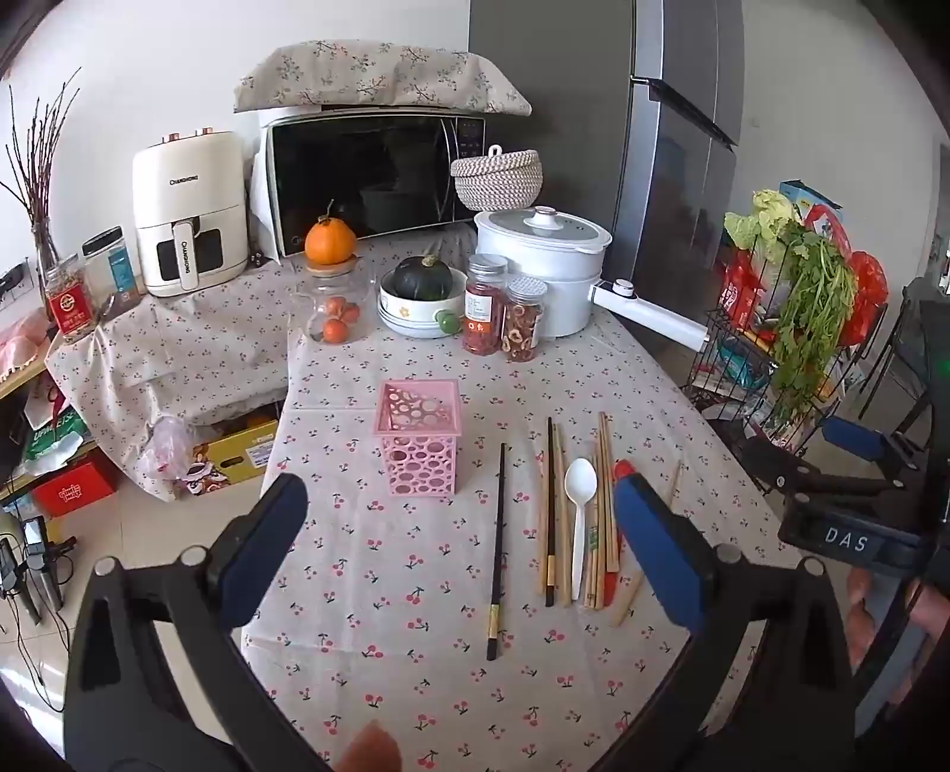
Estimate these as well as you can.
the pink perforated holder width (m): 0.07
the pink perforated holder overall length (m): 0.12
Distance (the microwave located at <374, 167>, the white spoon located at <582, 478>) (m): 0.61
